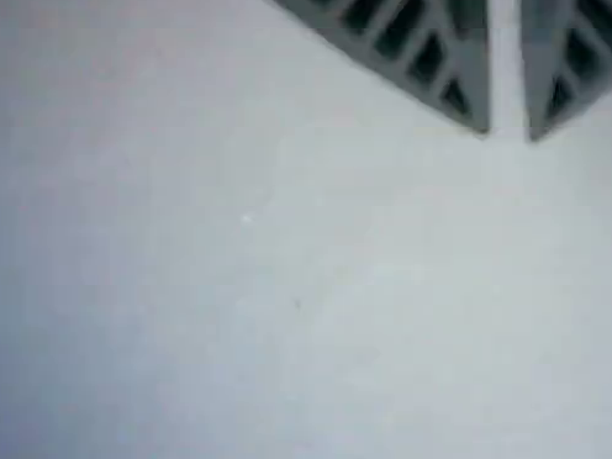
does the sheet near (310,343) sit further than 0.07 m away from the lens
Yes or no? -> Yes
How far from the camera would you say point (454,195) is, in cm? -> ~18.0 cm
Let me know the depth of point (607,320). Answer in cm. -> ~16.8 cm
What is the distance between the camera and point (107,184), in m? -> ~0.181 m
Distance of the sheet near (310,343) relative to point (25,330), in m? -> ~0.083 m
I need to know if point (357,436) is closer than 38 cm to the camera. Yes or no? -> Yes
